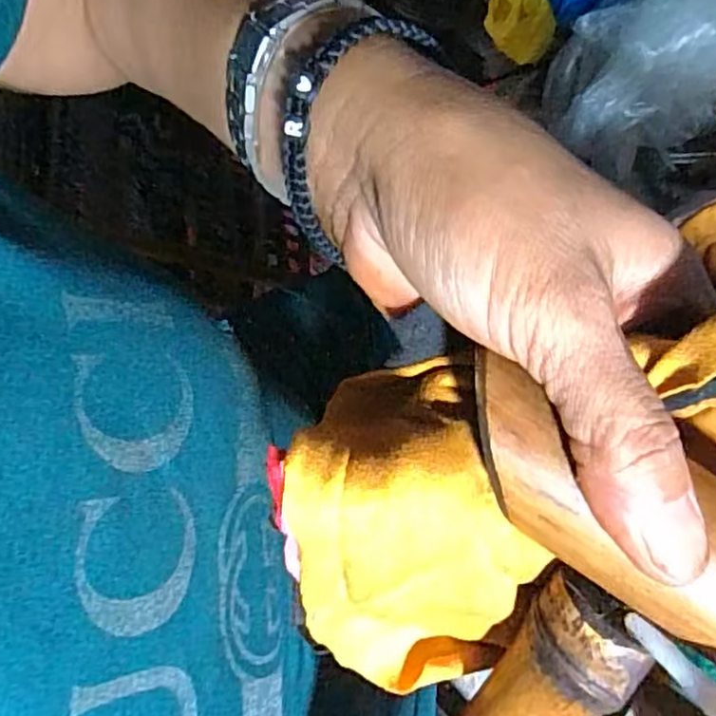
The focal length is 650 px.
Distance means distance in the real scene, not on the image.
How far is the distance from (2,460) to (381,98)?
126 mm

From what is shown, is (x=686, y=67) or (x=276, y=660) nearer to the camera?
(x=276, y=660)

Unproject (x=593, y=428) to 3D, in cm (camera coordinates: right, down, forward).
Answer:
(4.6, 1.4, 12.2)

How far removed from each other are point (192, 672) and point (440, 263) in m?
0.144

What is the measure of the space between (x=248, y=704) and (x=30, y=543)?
8.6cm

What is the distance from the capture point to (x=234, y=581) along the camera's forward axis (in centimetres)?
22.3

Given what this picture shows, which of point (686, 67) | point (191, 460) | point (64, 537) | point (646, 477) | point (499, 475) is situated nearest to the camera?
point (646, 477)

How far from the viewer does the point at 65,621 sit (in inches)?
7.15

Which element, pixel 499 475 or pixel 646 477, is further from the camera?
pixel 499 475

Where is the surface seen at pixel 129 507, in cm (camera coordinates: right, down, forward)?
(-6.1, 4.0, 20.0)

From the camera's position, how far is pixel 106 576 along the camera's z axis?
0.192 metres

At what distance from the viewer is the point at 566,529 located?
5.44 inches

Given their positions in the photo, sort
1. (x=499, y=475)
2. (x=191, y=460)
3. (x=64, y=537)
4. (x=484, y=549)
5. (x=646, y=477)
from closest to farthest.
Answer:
(x=646, y=477) → (x=499, y=475) → (x=484, y=549) → (x=64, y=537) → (x=191, y=460)

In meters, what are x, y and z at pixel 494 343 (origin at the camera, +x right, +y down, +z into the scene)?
(0.029, -0.003, 0.132)

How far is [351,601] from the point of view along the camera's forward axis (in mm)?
165

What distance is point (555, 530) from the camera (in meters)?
0.140

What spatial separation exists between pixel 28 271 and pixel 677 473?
176 millimetres

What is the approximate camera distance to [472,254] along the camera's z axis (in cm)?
12.6

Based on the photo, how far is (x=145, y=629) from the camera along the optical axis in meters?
0.198

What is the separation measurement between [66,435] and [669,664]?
0.521 feet

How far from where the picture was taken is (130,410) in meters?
0.206

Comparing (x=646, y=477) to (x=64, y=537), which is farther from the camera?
(x=64, y=537)
